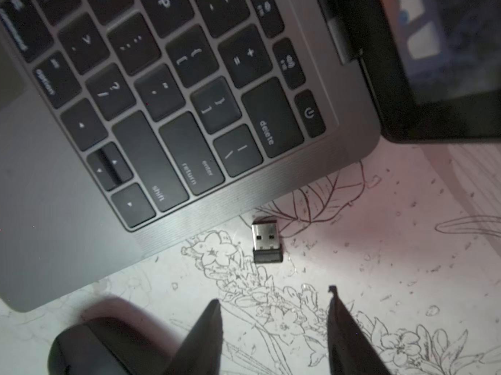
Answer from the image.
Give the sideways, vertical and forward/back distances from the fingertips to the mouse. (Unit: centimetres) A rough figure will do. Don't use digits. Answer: Left nine centimetres / down five centimetres / forward one centimetre.
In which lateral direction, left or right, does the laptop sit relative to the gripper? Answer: Left.
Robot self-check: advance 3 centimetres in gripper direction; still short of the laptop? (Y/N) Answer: Y.
